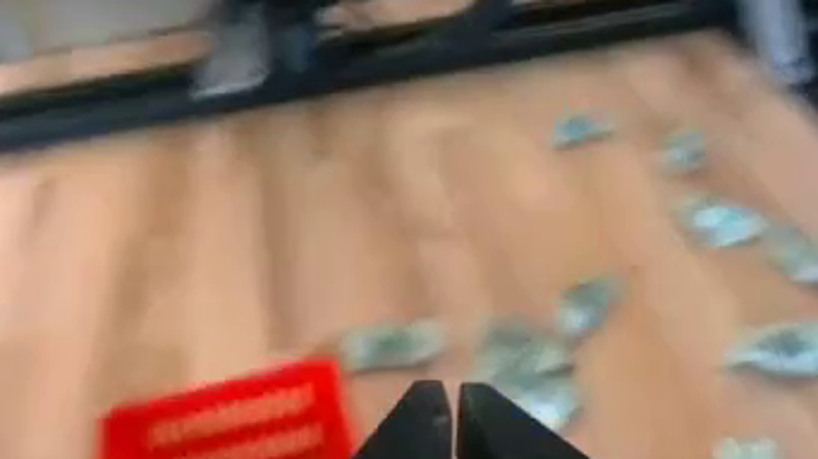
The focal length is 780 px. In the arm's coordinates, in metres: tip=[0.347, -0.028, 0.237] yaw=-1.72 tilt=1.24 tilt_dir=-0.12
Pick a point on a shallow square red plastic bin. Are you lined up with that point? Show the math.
Shallow square red plastic bin: pixel (226, 453)
Going straight down, the gripper lands: below the image
Error right in the image ≈ -0.103 m
Error up in the image ≈ 0.151 m
Image right, in the arm's axes = (cos(yaw), sin(yaw)) = (cos(-1.72), sin(-1.72)) = (-0.149, -0.989)
Image up, in the arm's axes = (-sin(yaw), cos(yaw)) = (0.989, -0.149)
Move = error right · image right + error up · image up = -0.103 · (-0.149, -0.989) + 0.151 · (0.989, -0.149) = (0.165, 0.079) m
New position = tip + move = (0.347, -0.028) + (0.165, 0.079) = (0.512, 0.051) m
Distance to move = √(0.165² + 0.079²) = 0.183 m
Lined up (within 0.02 m)? 0.183 ≥ 0.02, so no
